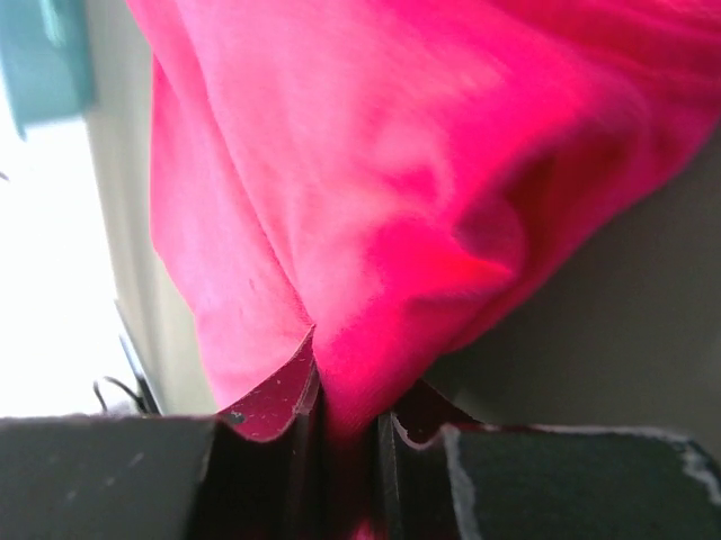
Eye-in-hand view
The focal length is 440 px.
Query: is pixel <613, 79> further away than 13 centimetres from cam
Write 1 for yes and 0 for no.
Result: 0
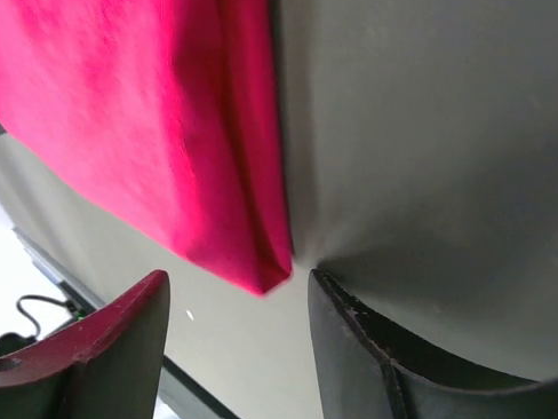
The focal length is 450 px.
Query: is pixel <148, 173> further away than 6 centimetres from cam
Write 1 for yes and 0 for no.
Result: 1
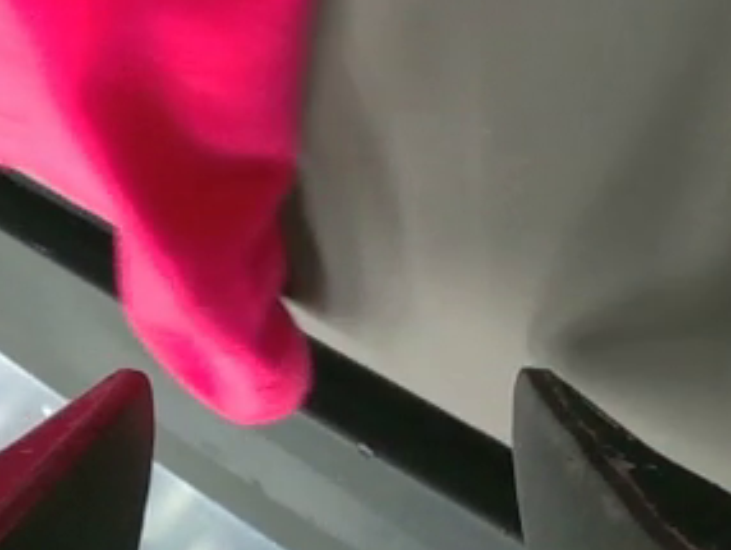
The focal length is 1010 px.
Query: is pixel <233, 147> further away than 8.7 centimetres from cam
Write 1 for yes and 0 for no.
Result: 1
